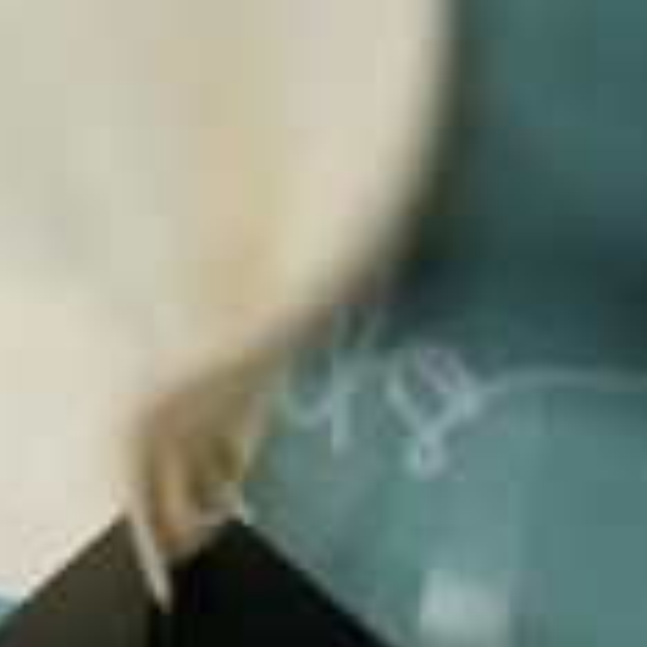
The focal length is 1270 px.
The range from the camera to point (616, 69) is thirteen centimetres.
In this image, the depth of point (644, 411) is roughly sixteen centimetres.
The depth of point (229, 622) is fifteen centimetres.
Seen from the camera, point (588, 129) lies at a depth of fourteen centimetres.
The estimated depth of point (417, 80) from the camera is fourteen centimetres.
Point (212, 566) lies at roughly sixteen centimetres from the camera.
